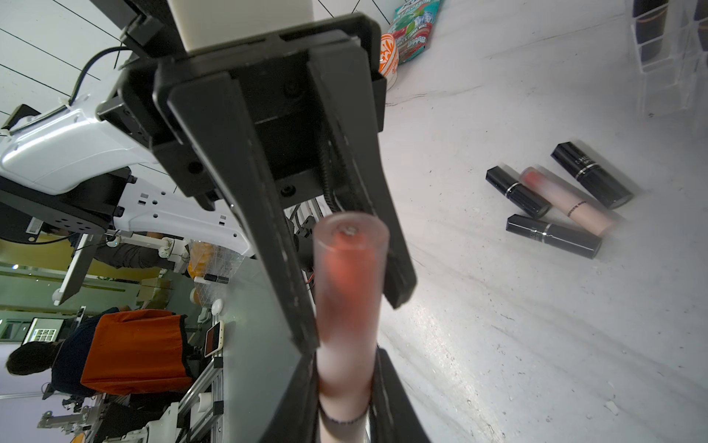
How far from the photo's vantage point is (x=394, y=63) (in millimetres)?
493

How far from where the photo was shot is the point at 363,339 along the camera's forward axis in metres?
0.070

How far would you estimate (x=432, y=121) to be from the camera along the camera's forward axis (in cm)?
42.8

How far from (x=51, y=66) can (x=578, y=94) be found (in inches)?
34.25

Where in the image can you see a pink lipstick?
(348, 291)

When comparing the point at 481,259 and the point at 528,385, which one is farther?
the point at 481,259

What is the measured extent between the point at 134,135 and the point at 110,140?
2.4 centimetres

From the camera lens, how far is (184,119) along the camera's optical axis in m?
0.074

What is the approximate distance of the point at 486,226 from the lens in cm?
31.3

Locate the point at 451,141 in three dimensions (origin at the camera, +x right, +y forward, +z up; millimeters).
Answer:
(169, 387, 116)

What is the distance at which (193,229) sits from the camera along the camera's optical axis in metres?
0.392

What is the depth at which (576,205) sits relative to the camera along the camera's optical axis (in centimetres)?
24.3

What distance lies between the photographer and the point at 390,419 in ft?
0.206

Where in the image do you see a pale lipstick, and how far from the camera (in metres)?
[567, 199], 0.250 metres

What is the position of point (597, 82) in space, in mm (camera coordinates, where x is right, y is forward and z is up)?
(281, 273, 143)

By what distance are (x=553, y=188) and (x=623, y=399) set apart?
0.177 m

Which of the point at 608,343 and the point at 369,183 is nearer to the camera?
the point at 369,183

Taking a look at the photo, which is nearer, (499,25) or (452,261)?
(452,261)

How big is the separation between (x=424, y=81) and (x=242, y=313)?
72.2cm
